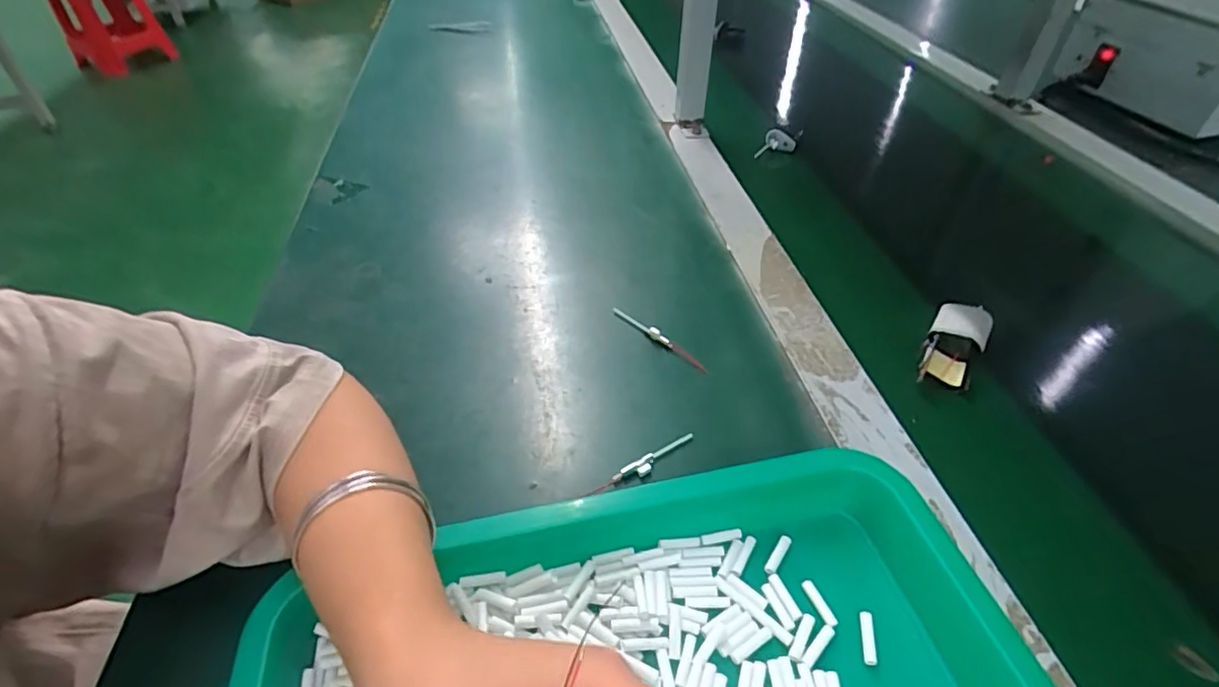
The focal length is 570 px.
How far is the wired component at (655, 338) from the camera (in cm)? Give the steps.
Opposite edges: (615, 308), (707, 371)
True size ≈ 8.4 cm
Apparent size = sqrt((707 - 615)^2 + (371 - 308)^2) = 112 px
Depth = focal length * true size / apparent size = 570 * 8.4 / 112 = 42.8 cm
